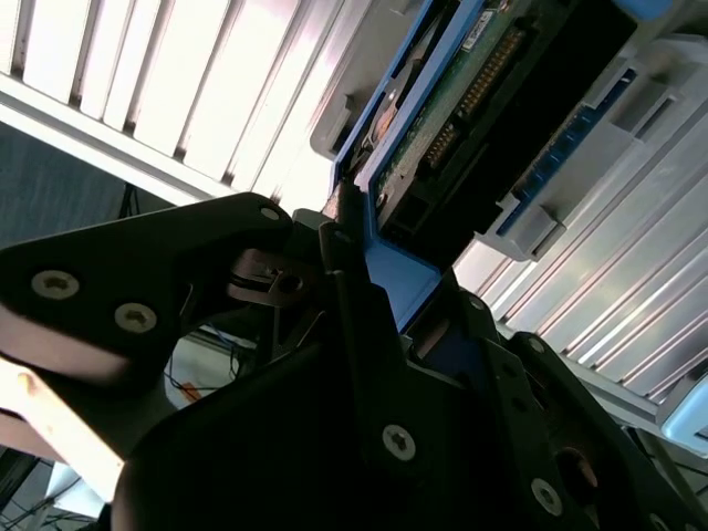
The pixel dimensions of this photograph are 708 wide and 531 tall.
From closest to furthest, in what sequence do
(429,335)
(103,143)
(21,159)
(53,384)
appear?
(53,384) < (429,335) < (103,143) < (21,159)

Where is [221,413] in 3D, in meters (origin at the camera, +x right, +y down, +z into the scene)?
(-0.019, 0.022, 0.064)

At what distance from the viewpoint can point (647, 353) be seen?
16.92 inches

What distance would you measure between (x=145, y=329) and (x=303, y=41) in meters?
0.28

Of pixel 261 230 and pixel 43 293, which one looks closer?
pixel 43 293

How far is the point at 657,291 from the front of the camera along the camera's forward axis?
15.44 inches

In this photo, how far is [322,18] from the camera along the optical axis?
285 mm

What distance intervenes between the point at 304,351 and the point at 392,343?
1.7cm

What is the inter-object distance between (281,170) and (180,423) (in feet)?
0.97

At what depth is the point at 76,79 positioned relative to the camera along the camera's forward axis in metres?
0.31

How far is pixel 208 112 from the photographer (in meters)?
0.32

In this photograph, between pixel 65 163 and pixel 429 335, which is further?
pixel 65 163

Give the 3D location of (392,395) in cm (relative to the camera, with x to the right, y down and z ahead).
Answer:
(0.7, 2.2, 7.2)

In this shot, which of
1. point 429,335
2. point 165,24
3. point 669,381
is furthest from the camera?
point 669,381

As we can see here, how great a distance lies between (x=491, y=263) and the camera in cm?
37.9

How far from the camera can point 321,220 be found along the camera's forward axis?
0.13m

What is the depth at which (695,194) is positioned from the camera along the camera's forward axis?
0.34 m

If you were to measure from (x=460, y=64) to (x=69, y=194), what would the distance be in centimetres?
138.7

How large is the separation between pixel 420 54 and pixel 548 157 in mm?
172

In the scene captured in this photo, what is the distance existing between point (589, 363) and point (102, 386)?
1.539ft

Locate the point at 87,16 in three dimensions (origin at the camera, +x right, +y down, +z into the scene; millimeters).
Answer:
(-175, -163, 286)

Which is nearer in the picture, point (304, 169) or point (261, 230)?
point (261, 230)

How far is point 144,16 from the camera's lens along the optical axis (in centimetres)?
28.5
